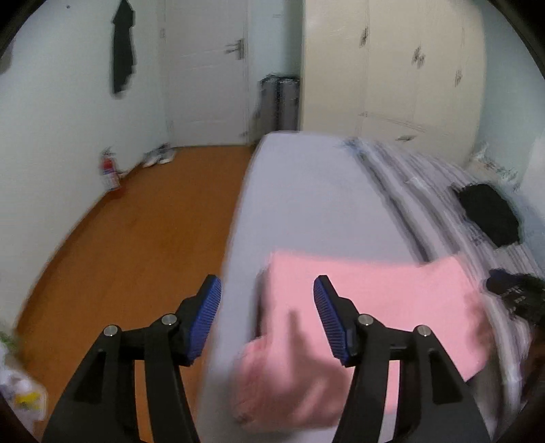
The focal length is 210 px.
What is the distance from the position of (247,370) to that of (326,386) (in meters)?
0.056

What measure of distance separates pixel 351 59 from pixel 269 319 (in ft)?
4.486

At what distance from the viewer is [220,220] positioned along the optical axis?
1.077 m

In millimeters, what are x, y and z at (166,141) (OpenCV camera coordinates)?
(-1004, -801, 1790)

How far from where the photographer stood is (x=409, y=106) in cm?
100.2

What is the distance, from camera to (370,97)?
1024 millimetres

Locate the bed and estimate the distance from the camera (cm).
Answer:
[307, 191], 39.8 cm

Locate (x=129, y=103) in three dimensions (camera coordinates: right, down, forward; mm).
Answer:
(-1075, -933, 1175)

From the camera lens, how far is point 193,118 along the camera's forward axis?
1.684m

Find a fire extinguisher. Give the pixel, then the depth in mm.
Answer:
(110, 170), 1085 mm

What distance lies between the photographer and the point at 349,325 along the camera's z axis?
7.1 centimetres

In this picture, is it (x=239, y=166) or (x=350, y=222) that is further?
(x=239, y=166)

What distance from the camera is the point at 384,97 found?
1006 mm

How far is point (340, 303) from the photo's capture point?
0.087m

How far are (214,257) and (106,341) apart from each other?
2.832ft

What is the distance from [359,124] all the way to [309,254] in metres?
1.221

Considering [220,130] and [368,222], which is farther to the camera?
[220,130]

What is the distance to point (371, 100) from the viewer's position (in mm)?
1034

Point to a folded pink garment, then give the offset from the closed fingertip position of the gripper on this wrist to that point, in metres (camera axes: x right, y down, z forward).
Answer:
(375, 300), offset (0.101, 0.038, 0.039)

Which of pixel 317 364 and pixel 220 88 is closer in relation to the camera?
pixel 317 364
